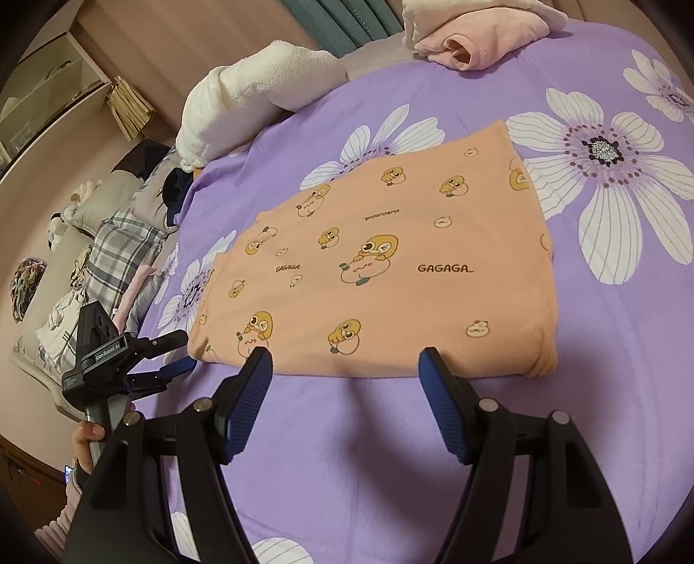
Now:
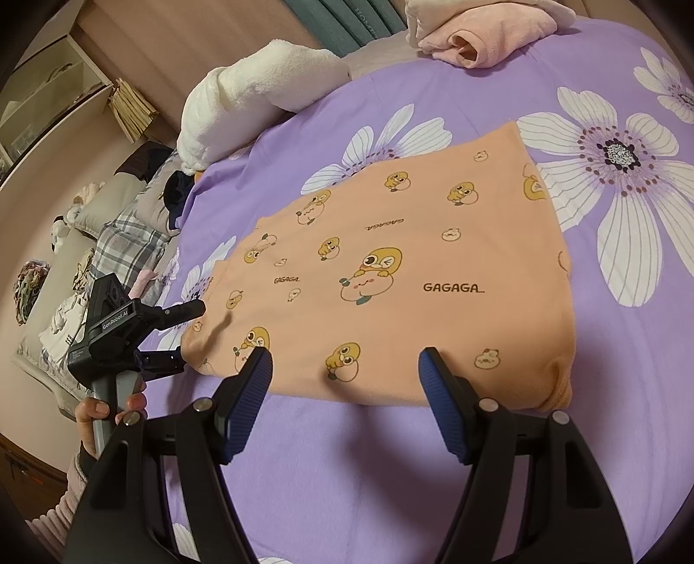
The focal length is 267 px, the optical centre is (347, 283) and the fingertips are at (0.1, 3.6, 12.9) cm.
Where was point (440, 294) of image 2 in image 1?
[433, 274]
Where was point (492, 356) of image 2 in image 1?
[482, 327]
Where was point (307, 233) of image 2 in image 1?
[307, 225]
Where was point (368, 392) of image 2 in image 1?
[368, 363]
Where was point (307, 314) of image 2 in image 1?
[309, 297]
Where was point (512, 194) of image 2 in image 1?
[499, 186]
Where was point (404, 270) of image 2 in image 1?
[399, 254]
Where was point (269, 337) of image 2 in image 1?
[272, 319]
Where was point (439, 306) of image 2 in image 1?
[432, 285]
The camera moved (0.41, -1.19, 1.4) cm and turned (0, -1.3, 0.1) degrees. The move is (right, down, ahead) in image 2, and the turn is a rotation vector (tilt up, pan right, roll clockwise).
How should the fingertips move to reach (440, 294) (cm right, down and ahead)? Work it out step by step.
Match in image 1: (433, 274)
Lens distortion: small
Corrected for the turn = (433, 274) rotated by (0, 1.3, -0.1) degrees = (440, 274)
Disparity in y = 274 - 294 = -20 px
Pixels from centre = 274 - 283 = -9 px
Depth = (focal length · move down - pixels from centre · move ahead) / disparity = (267 · (-1.19) - (-9) · 1.4) / (-20) = (-317.73 - (-12.6)) / (-20) = -305.13 / (-20) = 15.3 cm
Right of the camera ≈ 5.5 cm
Down from the camera ≈ 0.7 cm
From the fingertips = (right, down, depth) - fingertips = (5.5, 0.7, 15.3) - (0.1, 3.6, 12.9) = (5.4, -2.9, 2.4) cm
Between the fingers? no
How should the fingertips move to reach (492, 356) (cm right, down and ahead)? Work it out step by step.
Match in image 1: (482, 327)
Lens distortion: too large to triangulate
Depth ≈ 11.0 cm
Right of the camera ≈ 6.9 cm
Down from the camera ≈ 3.5 cm
From the fingertips = (right, down, depth) - fingertips = (6.9, 3.5, 11.0) - (0.1, 3.6, 12.9) = (6.8, -0.1, -1.9) cm
Between the fingers? no
